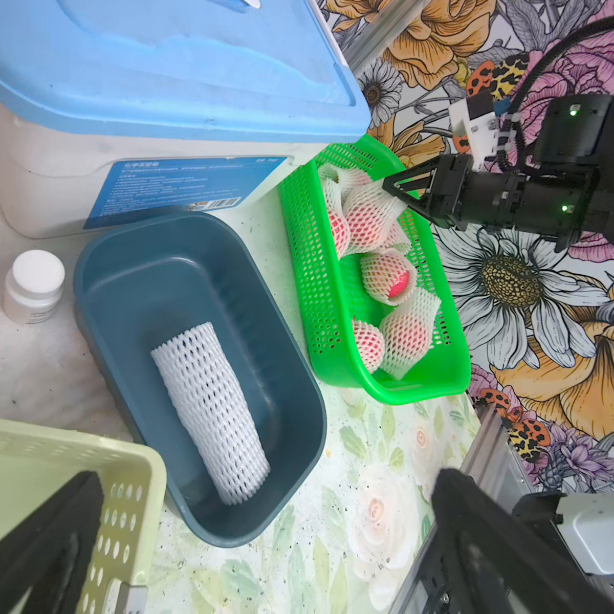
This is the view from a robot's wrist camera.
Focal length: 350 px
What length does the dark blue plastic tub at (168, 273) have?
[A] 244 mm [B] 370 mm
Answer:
[A]
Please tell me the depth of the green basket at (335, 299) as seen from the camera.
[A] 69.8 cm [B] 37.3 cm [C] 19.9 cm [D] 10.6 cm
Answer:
[B]
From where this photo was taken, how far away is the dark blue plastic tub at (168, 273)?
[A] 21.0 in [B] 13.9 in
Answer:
[B]
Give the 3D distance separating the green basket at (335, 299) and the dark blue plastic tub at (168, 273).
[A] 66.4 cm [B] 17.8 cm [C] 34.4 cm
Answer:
[B]
